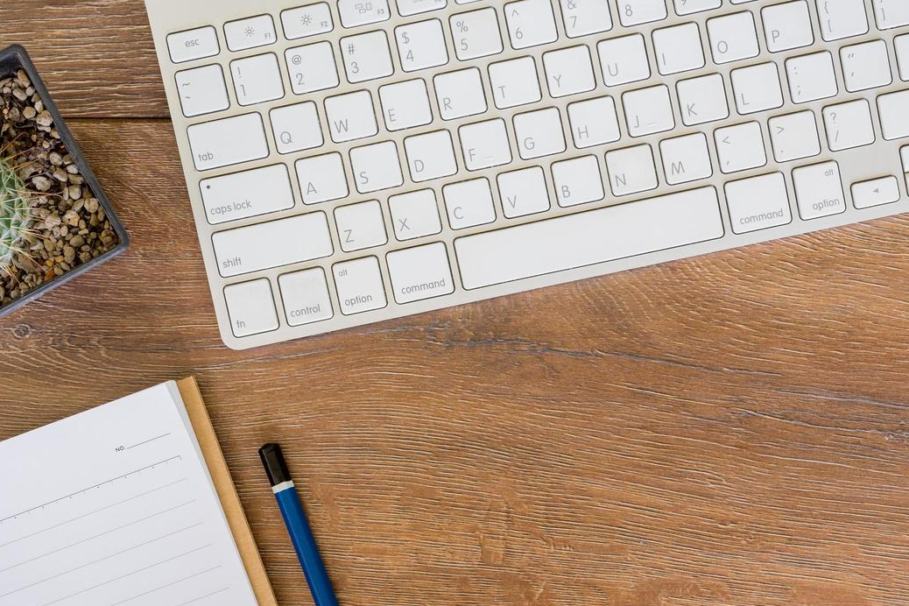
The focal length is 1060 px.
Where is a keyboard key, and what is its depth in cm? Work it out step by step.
Location: (588, 239)
Edges: (459, 264), (720, 210)
Size in the image = √((720 - 459)² + (264 - 210)²) = 267 px
Actual size ≈ 9.3 cm
Depth = focal length × actual size / size in the image = 1060 × 9.3 / 267 = 36.9 cm
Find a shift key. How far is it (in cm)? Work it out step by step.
Location: (272, 244)
Edges: (215, 256), (330, 233)
Size in the image = √((330 - 215)² + (256 - 233)²) = 117 px
Actual size ≈ 4.1 cm
Depth = focal length × actual size / size in the image = 1060 × 4.1 / 117 = 37.1 cm
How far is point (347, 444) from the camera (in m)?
0.389
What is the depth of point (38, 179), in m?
0.373
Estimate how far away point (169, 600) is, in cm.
37.7
